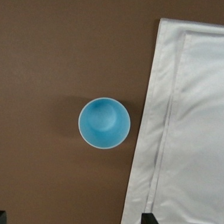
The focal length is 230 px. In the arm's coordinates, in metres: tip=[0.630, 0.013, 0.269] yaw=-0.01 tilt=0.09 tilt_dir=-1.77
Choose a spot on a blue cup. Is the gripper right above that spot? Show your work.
Blue cup: pixel (104, 123)
Spot straight below the gripper: (85, 144)
Gap right in the picture ≈ 0.037 m
Gap up in the picture ≈ 0.039 m
Picture right, in the arm's axes = (cos(yaw), sin(yaw)) = (cos(-0.01), sin(-0.01)) = (1.000, -0.010)
Picture up, in the arm's axes = (-sin(yaw), cos(yaw)) = (0.010, 1.000)
Move = gap right · picture right + gap up · picture up = 0.037 · (1.000, -0.010) + 0.039 · (0.010, 1.000) = (0.037, 0.039) m
New position = tip + move = (0.630, 0.013) + (0.037, 0.039) = (0.667, 0.052) m
Length of the move = √(0.037² + 0.039²) = 0.054 m
Lined up (within 0.02 m)? 0.054 ≥ 0.02, so no
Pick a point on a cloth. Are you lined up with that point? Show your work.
Cloth: pixel (217, 152)
Spot straight below the gripper: (85, 144)
Gap right in the picture ≈ 0.247 m
Gap up in the picture ≈ -0.018 m
Picture right, in the arm's axes = (cos(yaw), sin(yaw)) = (cos(-0.01), sin(-0.01)) = (1.000, -0.010)
Picture up, in the arm's axes = (-sin(yaw), cos(yaw)) = (0.010, 1.000)
Move = gap right · picture right + gap up · picture up = 0.247 · (1.000, -0.010) + (-0.018) · (0.010, 1.000) = (0.247, -0.020) m
New position = tip + move = (0.630, 0.013) + (0.247, -0.020) = (0.877, -0.007) m
Length of the move = √(0.247² + (-0.020)²) = 0.248 m
Lined up (within 0.02 m)? 0.248 ≥ 0.02, so no
